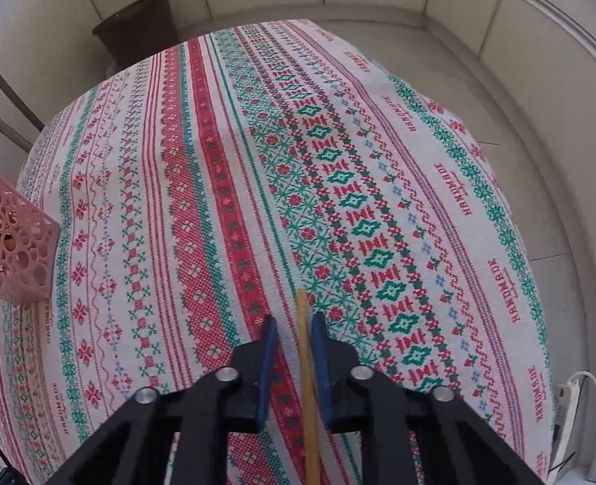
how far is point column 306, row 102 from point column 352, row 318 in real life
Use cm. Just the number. 14.5
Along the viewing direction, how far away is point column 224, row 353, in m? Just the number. 0.121
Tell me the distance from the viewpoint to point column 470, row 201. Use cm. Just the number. 14.4
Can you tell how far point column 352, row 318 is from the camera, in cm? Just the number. 12.4
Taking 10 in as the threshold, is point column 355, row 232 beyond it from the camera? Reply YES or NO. NO
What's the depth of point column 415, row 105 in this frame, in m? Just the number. 0.182
